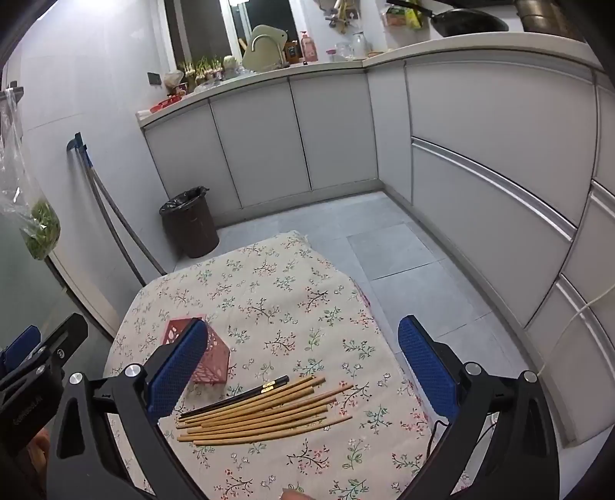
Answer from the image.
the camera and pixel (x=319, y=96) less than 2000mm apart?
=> Yes.
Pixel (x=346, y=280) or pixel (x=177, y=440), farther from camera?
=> pixel (x=346, y=280)
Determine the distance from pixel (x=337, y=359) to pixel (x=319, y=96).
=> Straight line: 1159mm.
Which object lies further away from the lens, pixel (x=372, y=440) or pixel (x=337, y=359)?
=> Pixel (x=337, y=359) is more distant.
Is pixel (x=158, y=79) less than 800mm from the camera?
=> No.
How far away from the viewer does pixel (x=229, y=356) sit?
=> 379mm, roughly.
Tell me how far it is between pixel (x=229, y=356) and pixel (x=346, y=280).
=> About 270mm apart.
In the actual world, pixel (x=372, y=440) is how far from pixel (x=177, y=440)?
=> 294mm or so.
